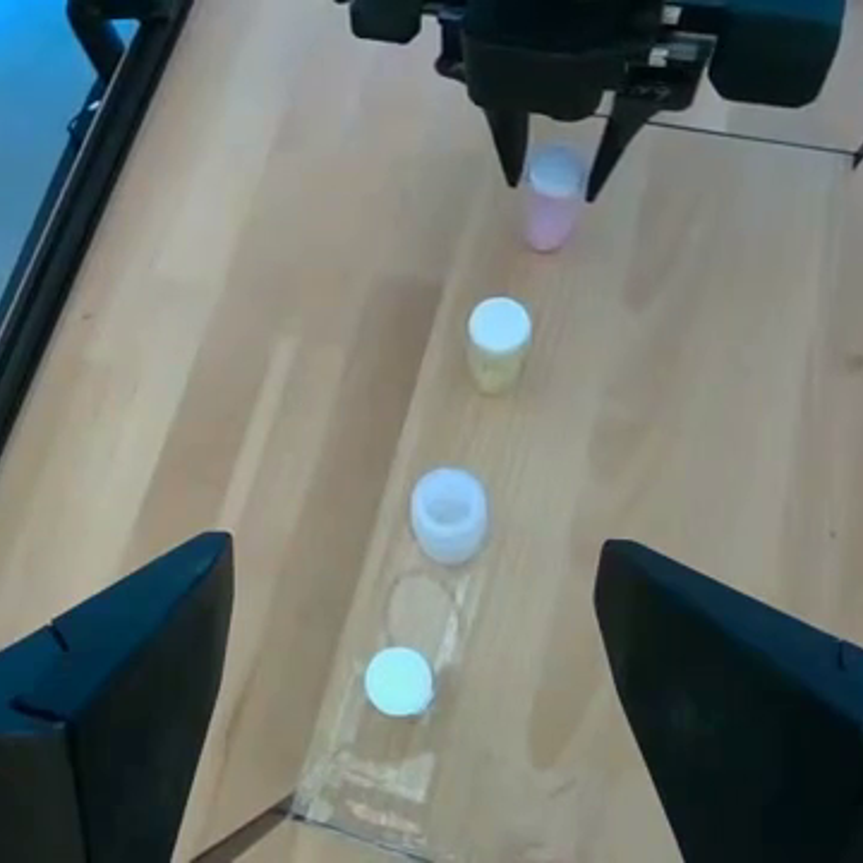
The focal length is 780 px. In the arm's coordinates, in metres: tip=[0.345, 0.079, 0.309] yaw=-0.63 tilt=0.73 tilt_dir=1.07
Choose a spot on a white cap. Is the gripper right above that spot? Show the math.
White cap: at (396, 682)
Going straight down, the gripper lands at: (439, 692)
Offset right in the picture ~ -0.016 m
Offset up in the picture ~ 0.000 m
Picture right, in the arm's axes = (cos(yaw), sin(yaw)) = (cos(-0.63), sin(-0.63)) = (0.808, -0.589)
Picture up, in the arm's axes = (-sin(yaw), cos(yaw)) = (0.589, 0.808)
Move = offset right * picture right + offset up * picture up = -0.016 * (0.808, -0.589) + 0.000 * (0.589, 0.808) = (-0.013, 0.009) m
Goal = tip + move = (0.345, 0.079) + (-0.013, 0.009) = (0.332, 0.088) m
Distance to move = sqrt((-0.013)**2 + 0.009**2) = 0.016 m
Lined up (within 0.02 m)? 0.016 < 0.02, so yes
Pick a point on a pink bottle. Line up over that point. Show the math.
Pink bottle: at (557, 169)
Going straight down, the gripper lands at: (439, 692)
Offset right in the picture ~ 0.066 m
Offset up in the picture ~ 0.234 m
Picture right, in the arm's axes = (cos(yaw), sin(yaw)) = (cos(-0.63), sin(-0.63)) = (0.808, -0.589)
Picture up, in the arm's axes = (-sin(yaw), cos(yaw)) = (0.589, 0.808)
Move = offset right * picture right + offset up * picture up = 0.066 * (0.808, -0.589) + 0.234 * (0.589, 0.808) = (0.191, 0.150) m
Goal = tip + move = (0.345, 0.079) + (0.191, 0.150) = (0.536, 0.229) m
Distance to move = sqrt(0.191**2 + 0.150**2) = 0.243 m
Lined up before the move (within 0.02 m)? 0.243 >= 0.02, so no
